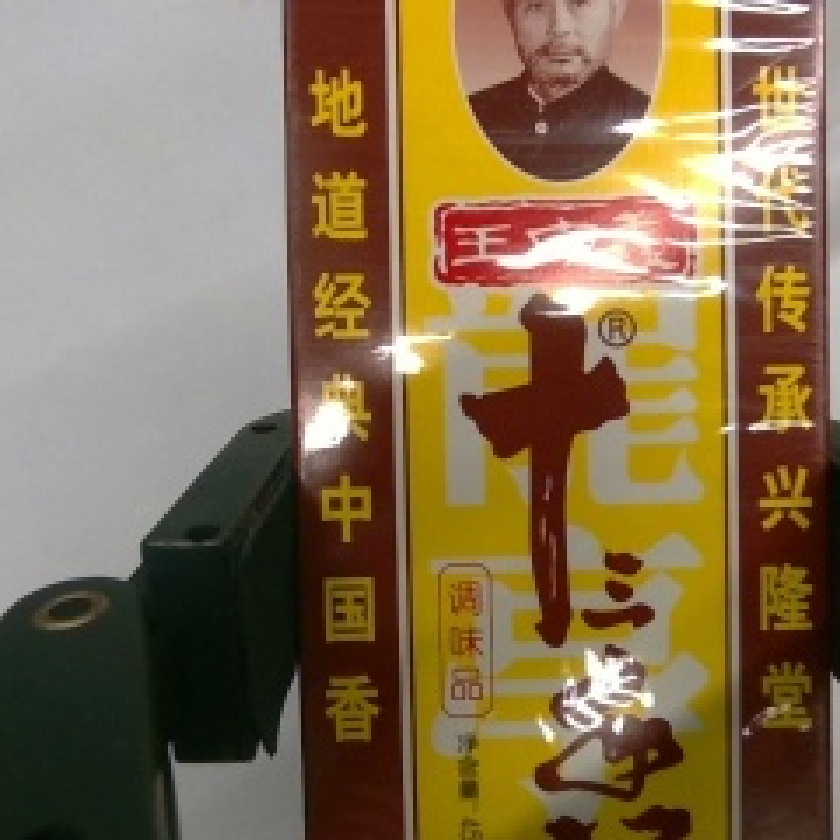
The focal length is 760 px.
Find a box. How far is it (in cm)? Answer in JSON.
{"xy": [554, 148], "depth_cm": 8.6}
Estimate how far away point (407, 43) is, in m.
0.084
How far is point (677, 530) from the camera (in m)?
0.084
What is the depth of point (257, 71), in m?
0.239
